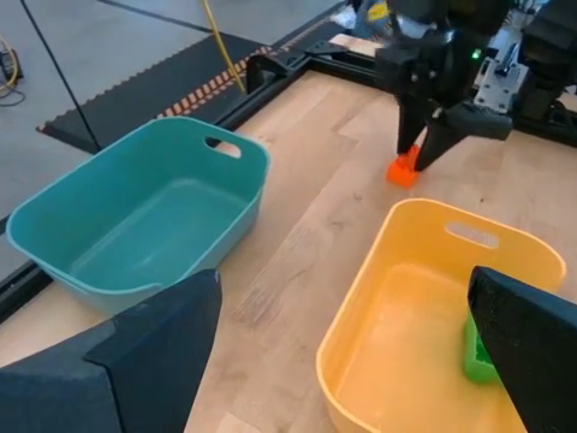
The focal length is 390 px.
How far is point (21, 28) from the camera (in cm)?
267.5
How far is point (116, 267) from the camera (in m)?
0.369
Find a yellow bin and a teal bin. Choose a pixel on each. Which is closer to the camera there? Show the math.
Yellow bin: pixel (398, 390), depth ≈ 30.3 cm
Teal bin: pixel (140, 221), depth ≈ 40.8 cm
Comparison: 30.3 < 40.8
Closer: yellow bin
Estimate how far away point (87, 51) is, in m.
2.513
